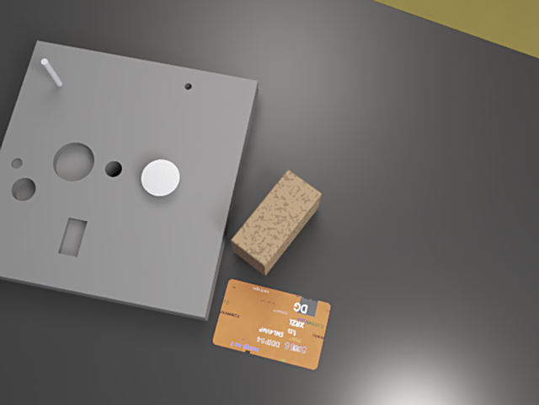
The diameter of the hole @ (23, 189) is 2.0 centimeters.
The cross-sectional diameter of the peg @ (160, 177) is 3.1 centimeters.
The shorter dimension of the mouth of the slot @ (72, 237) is 1.6 centimeters.
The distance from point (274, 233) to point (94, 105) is 19.4 centimeters.
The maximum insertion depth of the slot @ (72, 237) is 0.5 centimeters.
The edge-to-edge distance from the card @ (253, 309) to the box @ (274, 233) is 0.9 centimeters.
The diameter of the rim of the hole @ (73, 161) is 3.4 centimeters.
